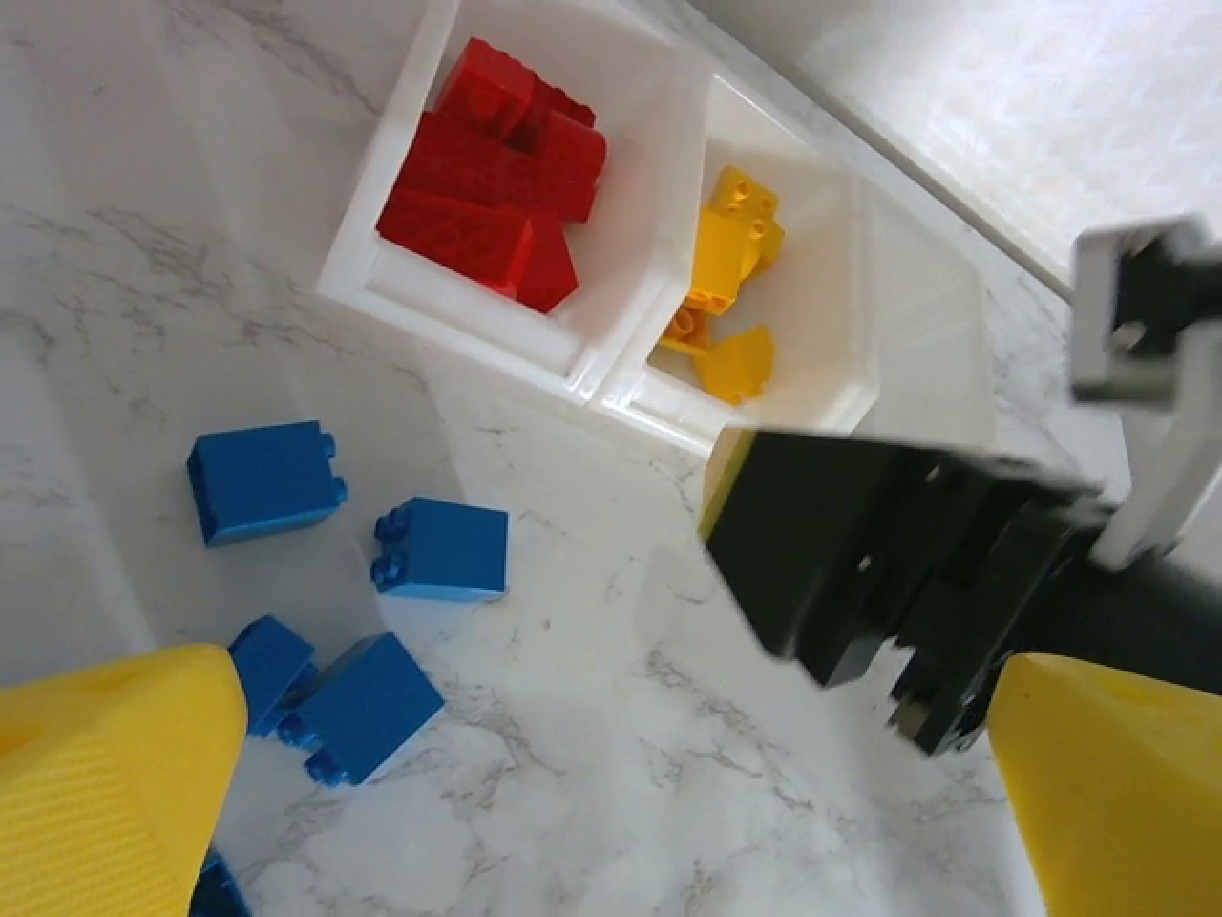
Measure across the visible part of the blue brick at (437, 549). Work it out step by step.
Physical span ≈ 4.7 cm
Edges: (381, 544), (504, 556)
Span in pixels = √((504 - 381)² + (556 - 544)²) = 124 px
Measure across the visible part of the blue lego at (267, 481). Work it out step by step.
Physical span ≈ 3.4 cm
Edges: (256, 429), (279, 532)
Span in pixels = √((279 - 256)² + (532 - 429)²) = 106 px
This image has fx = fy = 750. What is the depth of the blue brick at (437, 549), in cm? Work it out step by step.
Depth = focal length × physical span / span in pixels = 750 × 4.7 / 124 = 28.4 cm
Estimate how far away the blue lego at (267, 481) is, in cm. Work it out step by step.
Depth = focal length × physical span / span in pixels = 750 × 3.4 / 106 = 24.1 cm
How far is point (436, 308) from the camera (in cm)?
28.9
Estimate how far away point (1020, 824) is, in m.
0.09
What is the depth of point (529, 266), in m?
0.32
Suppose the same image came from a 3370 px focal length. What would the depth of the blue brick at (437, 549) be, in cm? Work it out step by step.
Depth = focal length × physical span / span in pixels = 3370 × 4.7 / 124 = 127.7 cm
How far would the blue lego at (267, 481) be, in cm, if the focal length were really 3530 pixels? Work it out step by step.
Depth = focal length × physical span / span in pixels = 3530 × 3.4 / 106 = 113.2 cm
